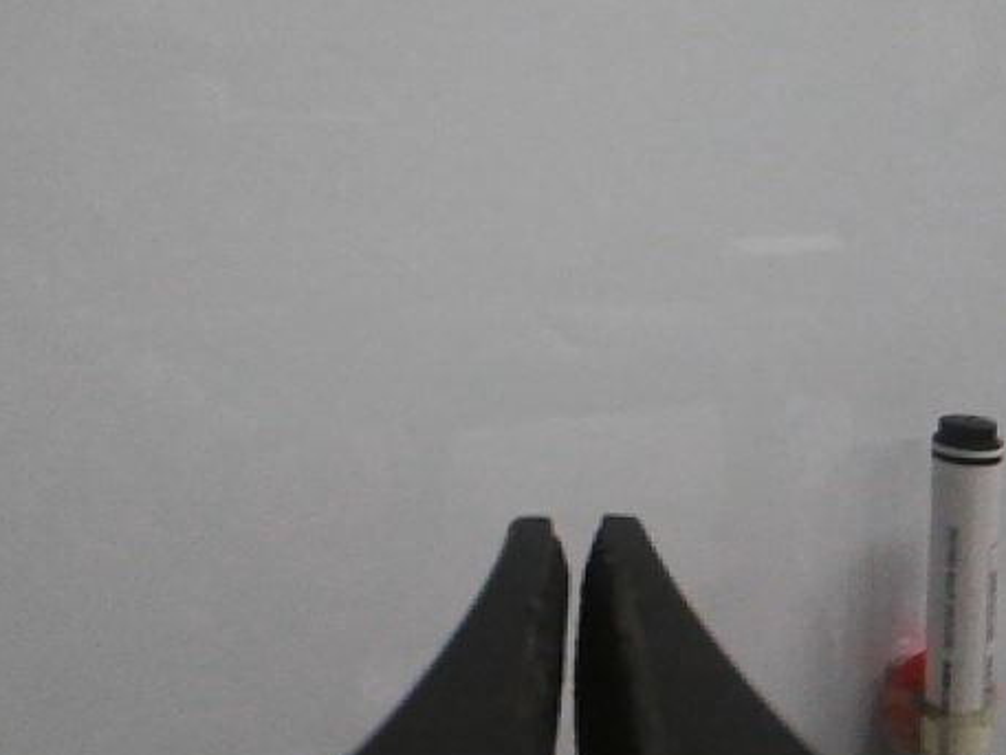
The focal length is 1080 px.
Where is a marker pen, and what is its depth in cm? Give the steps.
Pixel: (965, 617)
Endpoints: (926, 634), (994, 637)
Size in pixels = √((994 − 926)² + (637 − 634)²) = 68 px
Physical size ≈ 1.5 cm
Distance = focal length × physical size ÷ size in pixels = 1080 × 1.5 ÷ 68 = 23.8 cm
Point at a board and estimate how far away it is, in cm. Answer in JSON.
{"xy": [423, 133], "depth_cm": 21.8}
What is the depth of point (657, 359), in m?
0.238
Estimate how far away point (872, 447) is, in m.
0.251
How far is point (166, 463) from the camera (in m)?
0.217
